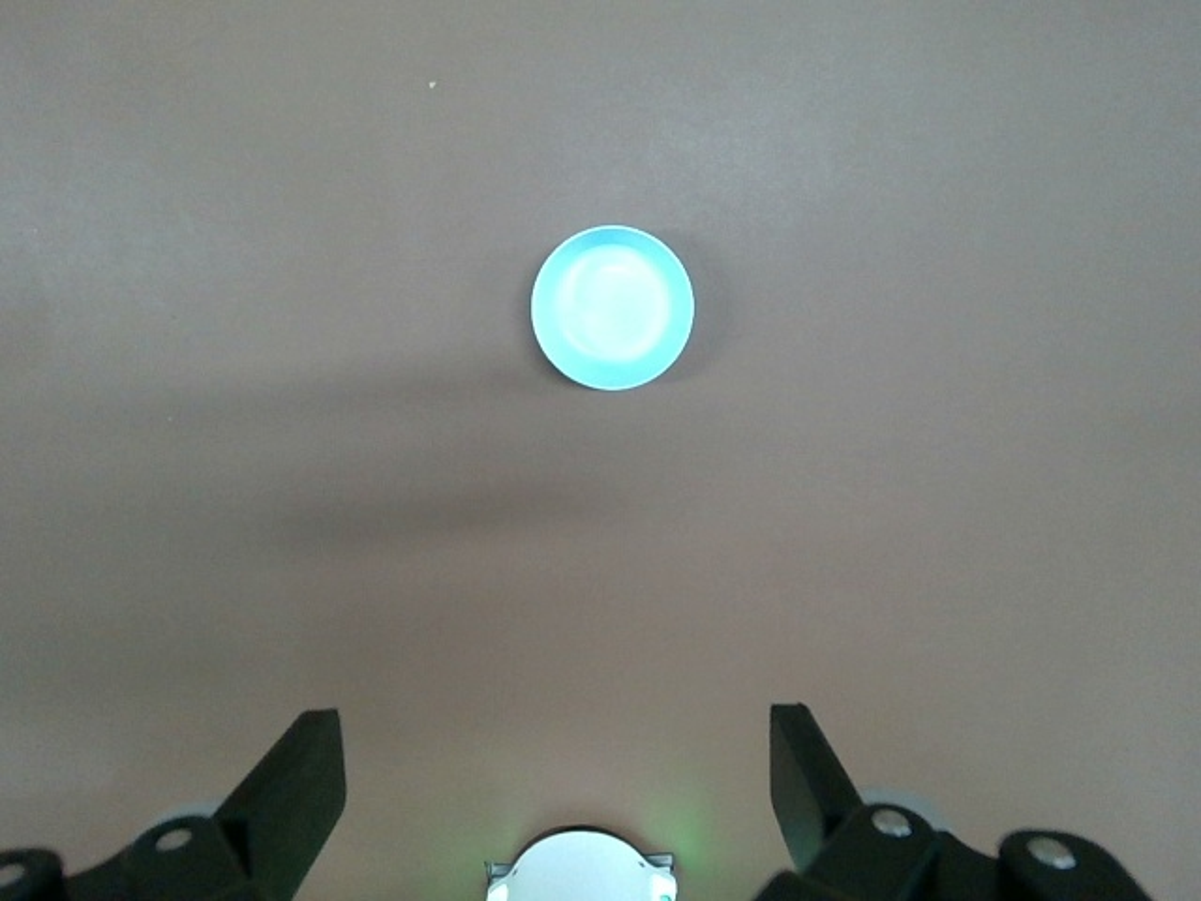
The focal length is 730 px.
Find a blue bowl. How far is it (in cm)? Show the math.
Pixel: (610, 308)
Edge pixels: (612, 226), (612, 389)
Apparent size = 389 − 226 = 163 px
Real size ≈ 12.4 cm
Distance = focal length × real size / apparent size = 730 × 12.4 / 163 = 55.5 cm
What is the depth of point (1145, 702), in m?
0.676
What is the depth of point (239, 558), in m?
0.645
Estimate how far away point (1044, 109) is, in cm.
54.3
